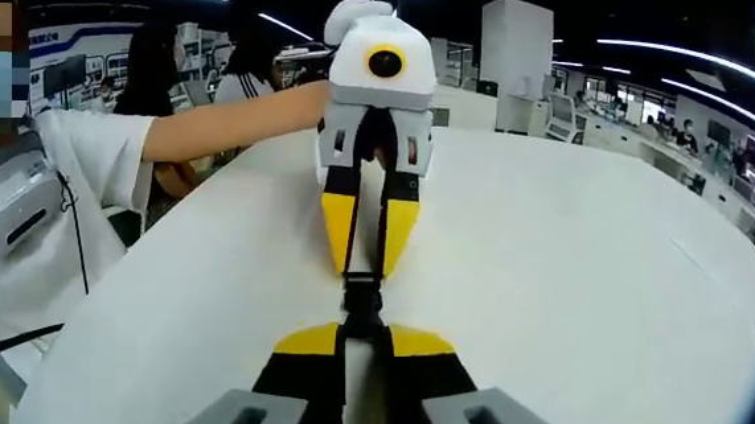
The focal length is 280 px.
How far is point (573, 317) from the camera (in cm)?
14.2
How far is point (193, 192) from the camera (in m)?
0.28
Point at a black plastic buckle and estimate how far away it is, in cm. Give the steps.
Pixel: (362, 297)
Edges: (344, 305), (381, 305)
Apparent size = 381 − 344 = 37 px
True size ≈ 2.1 cm
Distance from the camera = focal length × true size / apparent size = 280 × 2.1 / 37 = 15.9 cm
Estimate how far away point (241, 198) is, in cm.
27.2
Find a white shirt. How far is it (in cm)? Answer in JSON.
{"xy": [228, 90], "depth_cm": 111.5}
